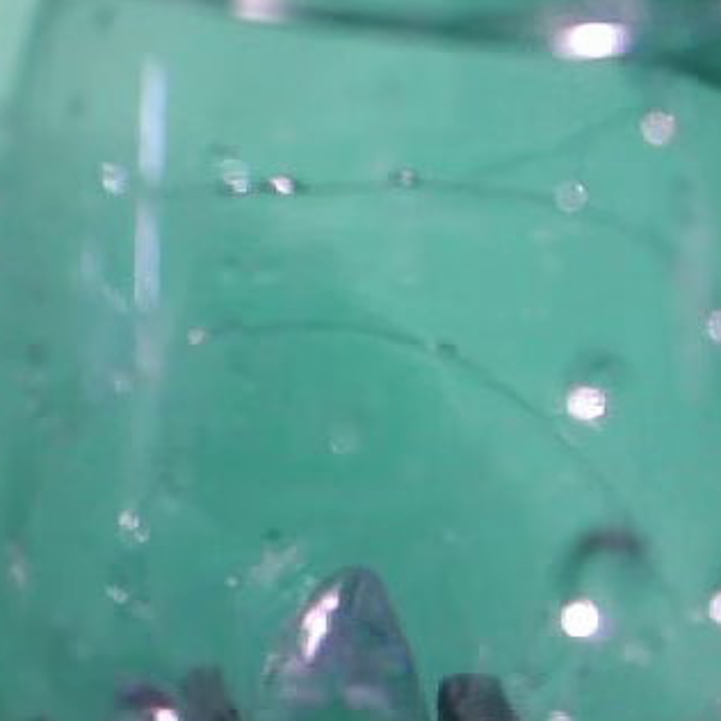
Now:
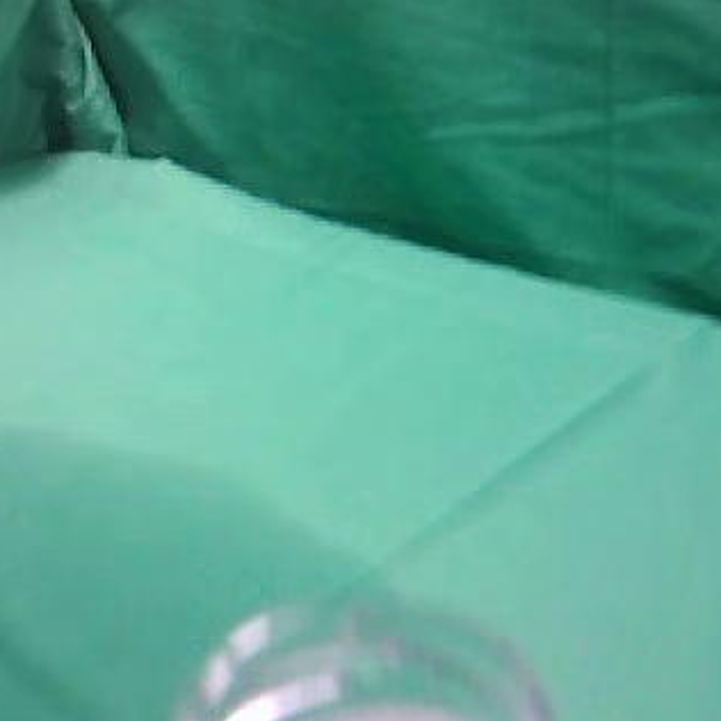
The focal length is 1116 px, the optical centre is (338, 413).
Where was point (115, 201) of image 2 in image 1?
out of view
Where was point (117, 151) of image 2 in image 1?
out of view
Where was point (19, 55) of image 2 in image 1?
out of view
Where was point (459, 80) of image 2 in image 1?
out of view
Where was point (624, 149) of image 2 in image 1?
out of view
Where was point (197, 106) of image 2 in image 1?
out of view
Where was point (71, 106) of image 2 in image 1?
out of view
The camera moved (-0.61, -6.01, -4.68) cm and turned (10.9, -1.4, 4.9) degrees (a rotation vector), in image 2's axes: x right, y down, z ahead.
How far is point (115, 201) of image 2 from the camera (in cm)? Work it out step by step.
Match in image 1: out of view, so can't triangulate
Depth: about 89.0 cm
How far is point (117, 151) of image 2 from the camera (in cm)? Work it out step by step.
Match in image 1: out of view, so can't triangulate
Depth: about 89.9 cm
